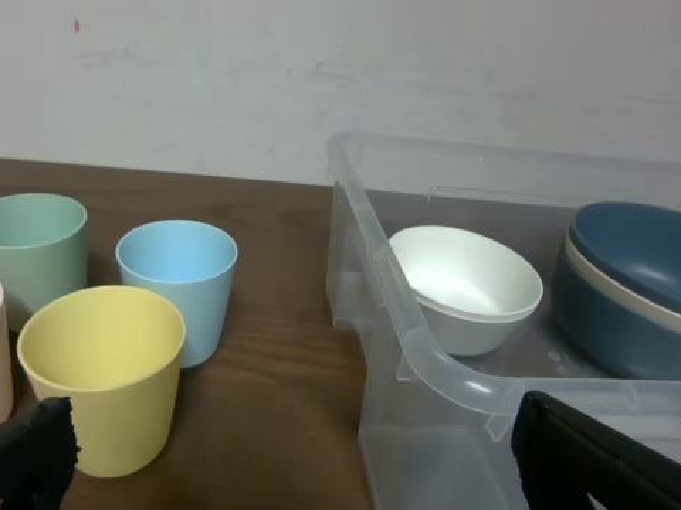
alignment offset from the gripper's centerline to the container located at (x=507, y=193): right 0.19m, down 0.05m
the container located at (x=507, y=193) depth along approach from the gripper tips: 0.31m
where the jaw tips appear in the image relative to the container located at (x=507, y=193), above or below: below
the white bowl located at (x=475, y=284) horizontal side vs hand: right
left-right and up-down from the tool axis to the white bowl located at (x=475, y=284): right 0.16m, down 0.12m
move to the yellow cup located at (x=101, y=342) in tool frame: left 0.11m, down 0.09m, forward 0.15m
